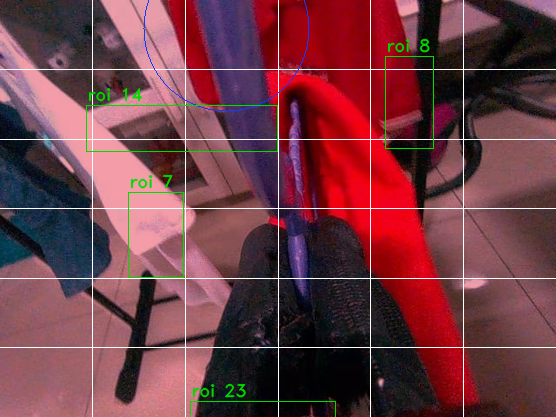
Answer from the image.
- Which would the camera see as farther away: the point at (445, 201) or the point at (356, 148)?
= point at (445, 201)
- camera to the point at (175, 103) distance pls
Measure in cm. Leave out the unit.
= 97.9
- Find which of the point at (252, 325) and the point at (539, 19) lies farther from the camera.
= point at (539, 19)
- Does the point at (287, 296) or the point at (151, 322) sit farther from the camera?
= point at (151, 322)
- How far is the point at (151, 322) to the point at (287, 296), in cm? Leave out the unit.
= 103.5
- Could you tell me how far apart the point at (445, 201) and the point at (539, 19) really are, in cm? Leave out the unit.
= 90.2
